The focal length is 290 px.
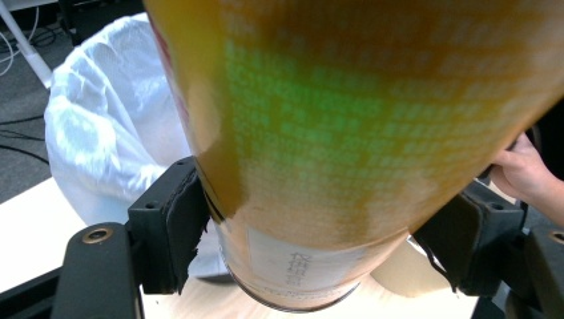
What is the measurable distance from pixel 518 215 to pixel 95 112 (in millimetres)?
262

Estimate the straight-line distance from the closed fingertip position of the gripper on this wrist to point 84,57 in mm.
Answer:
221

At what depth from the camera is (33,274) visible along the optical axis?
0.376 m

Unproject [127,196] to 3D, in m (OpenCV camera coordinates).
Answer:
(-0.096, 0.023, 0.179)

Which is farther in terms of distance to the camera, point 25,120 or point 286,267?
point 25,120

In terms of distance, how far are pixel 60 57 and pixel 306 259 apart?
7.159 ft

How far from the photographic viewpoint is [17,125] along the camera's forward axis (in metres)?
1.360

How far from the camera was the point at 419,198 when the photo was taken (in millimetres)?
57

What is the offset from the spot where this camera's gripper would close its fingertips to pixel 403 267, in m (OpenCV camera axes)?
(0.143, 0.129, 0.245)

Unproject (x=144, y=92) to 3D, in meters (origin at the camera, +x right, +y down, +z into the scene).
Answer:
(-0.139, -0.068, 0.292)

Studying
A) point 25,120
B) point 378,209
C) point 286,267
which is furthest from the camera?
point 25,120

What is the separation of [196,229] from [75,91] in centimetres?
19.1

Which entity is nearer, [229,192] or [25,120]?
[229,192]

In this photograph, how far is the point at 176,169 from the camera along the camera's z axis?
0.089 meters

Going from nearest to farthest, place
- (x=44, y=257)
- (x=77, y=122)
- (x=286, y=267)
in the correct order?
(x=286, y=267)
(x=77, y=122)
(x=44, y=257)

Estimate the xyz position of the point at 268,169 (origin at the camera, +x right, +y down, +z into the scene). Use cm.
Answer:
(-0.2, 0.2, 5.2)

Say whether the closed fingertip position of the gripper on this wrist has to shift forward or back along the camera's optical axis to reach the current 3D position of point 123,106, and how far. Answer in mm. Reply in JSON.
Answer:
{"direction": "forward", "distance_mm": 148}

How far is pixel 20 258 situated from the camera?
0.389 m

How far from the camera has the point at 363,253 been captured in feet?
0.242

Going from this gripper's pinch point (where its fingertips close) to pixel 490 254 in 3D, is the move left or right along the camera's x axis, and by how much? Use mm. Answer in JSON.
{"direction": "right", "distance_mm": 41}

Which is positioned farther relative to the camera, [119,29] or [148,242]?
[119,29]

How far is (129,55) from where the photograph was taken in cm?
27.0

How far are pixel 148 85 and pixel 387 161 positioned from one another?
0.301 m

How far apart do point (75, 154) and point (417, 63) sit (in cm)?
20.4

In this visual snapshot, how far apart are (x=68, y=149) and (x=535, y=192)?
1.706 feet

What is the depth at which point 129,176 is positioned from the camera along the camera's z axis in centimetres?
17.7

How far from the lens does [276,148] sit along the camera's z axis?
48 millimetres
